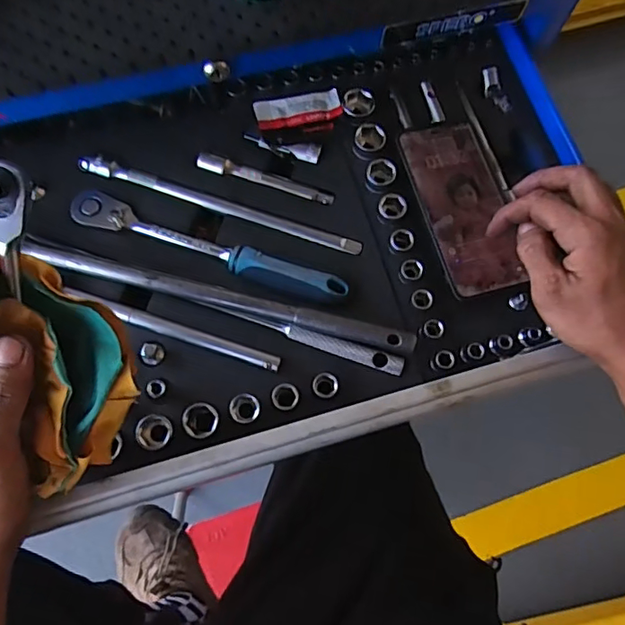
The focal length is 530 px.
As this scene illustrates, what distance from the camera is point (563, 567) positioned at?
110.2cm

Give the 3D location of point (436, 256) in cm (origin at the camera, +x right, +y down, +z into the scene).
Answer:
(10.4, -4.7, 44.1)

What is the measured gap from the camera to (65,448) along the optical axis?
11.66 inches

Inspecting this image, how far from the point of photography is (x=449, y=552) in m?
0.451

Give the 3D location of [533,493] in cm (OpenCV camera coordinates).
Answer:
(48.7, 39.8, 115.7)

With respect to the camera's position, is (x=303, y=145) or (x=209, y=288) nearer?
(x=209, y=288)

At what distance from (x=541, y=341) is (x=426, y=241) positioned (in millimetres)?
124

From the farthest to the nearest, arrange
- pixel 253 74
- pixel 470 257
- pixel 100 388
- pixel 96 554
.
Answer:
1. pixel 96 554
2. pixel 253 74
3. pixel 470 257
4. pixel 100 388

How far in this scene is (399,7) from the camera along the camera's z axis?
0.436m

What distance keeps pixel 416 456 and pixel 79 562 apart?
947 millimetres

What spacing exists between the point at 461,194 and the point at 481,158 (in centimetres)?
4.7

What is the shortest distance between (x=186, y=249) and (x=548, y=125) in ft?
1.153

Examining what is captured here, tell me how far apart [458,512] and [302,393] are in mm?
968

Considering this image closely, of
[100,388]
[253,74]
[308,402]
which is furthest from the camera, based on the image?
[253,74]

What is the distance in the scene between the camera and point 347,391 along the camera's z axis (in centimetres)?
40.5

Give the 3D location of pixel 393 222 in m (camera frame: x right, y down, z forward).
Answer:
(0.070, -0.078, 0.454)

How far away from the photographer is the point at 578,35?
234.2cm

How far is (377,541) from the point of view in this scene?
0.438 meters

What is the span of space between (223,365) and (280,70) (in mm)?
286

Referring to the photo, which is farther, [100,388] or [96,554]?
[96,554]

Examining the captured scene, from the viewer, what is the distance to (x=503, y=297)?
446mm

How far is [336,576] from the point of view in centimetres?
42.4

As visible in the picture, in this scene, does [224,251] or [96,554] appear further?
[96,554]
